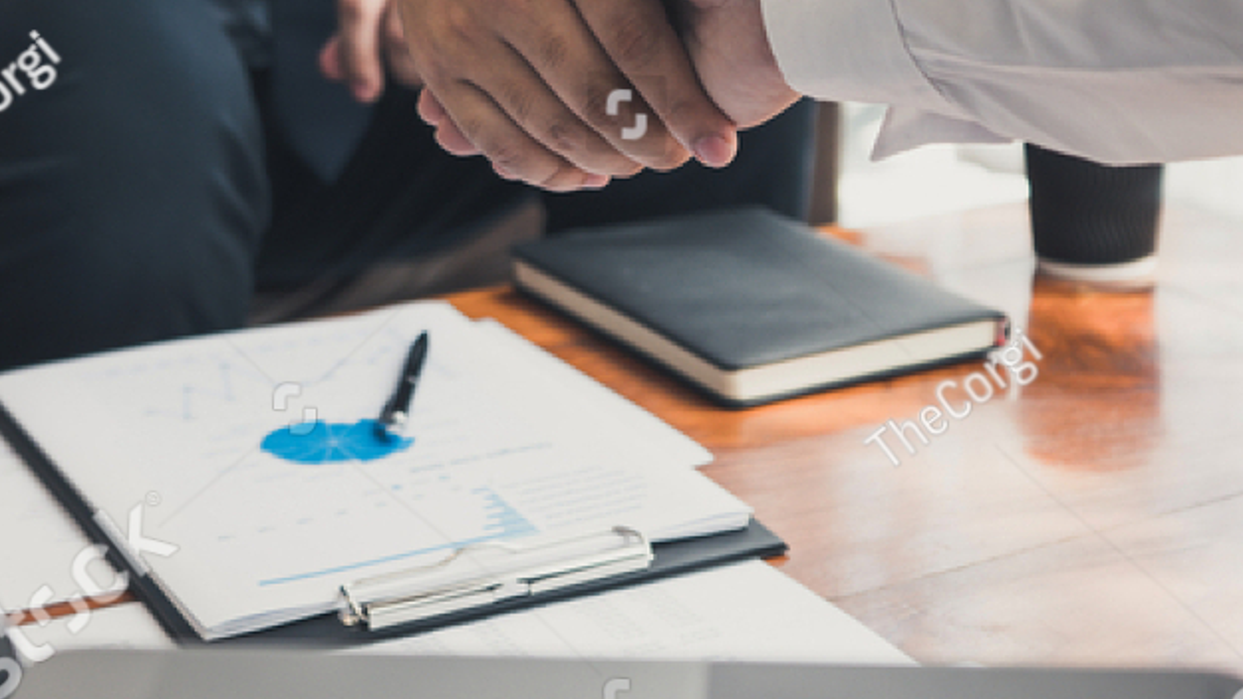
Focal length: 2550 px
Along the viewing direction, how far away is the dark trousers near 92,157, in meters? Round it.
1.05 meters.
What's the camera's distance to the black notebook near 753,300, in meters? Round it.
0.88 meters.
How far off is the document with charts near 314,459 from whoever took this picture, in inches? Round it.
29 inches.
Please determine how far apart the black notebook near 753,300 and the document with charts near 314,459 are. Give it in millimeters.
195 millimeters.
